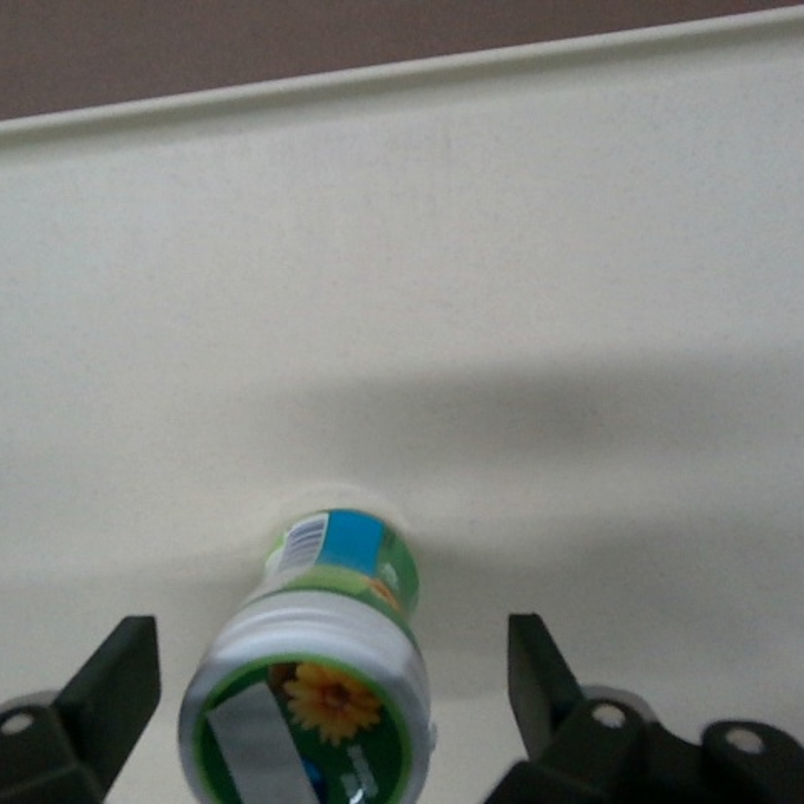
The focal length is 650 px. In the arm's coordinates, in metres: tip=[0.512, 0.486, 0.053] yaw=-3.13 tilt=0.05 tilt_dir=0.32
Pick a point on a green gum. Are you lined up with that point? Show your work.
Green gum: at (317, 672)
Going straight down, the gripper lands at: (335, 624)
Gap right in the image ≈ 0.000 m
Gap up in the image ≈ 0.006 m (measured parallel to the ground, though from here the point appears below the landing spot)
Image right, in the arm's axes = (cos(yaw), sin(yaw)) = (cos(-3.13), sin(-3.13)) = (-1.000, -0.012)
Image up, in the arm's axes = (-sin(yaw), cos(yaw)) = (0.012, -1.000)
Move = gap right · image right + gap up · image up = 0.000 · (-1.000, -0.012) + 0.006 · (0.012, -1.000) = (0.000, -0.006) m
Target = tip + move = (0.512, 0.486) + (0.000, -0.006) = (0.512, 0.480) m
Length of the move = √(0.000² + (-0.006)²) = 0.006 m
Lined up (within 0.02 m)? 0.006 < 0.02, so yes
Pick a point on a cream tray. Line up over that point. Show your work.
Cream tray: at (587, 252)
Going straight down, the gripper lands at: (335, 624)
Gap right in the image ≈ 0.072 m
Gap up in the image ≈ 0.091 m
Image right, in the arm's axes = (cos(yaw), sin(yaw)) = (cos(-3.13), sin(-3.13)) = (-1.000, -0.012)
Image up, in the arm's axes = (-sin(yaw), cos(yaw)) = (0.012, -1.000)
Move = gap right · image right + gap up · image up = 0.072 · (-1.000, -0.012) + 0.091 · (0.012, -1.000) = (-0.071, -0.092) m
Target = tip + move = (0.512, 0.486) + (-0.071, -0.092) = (0.441, 0.394) m
Length of the move = √((-0.071)² + (-0.092)²) = 0.116 m
Lined up before the move (within 0.02 m)? 0.116 ≥ 0.02, so no
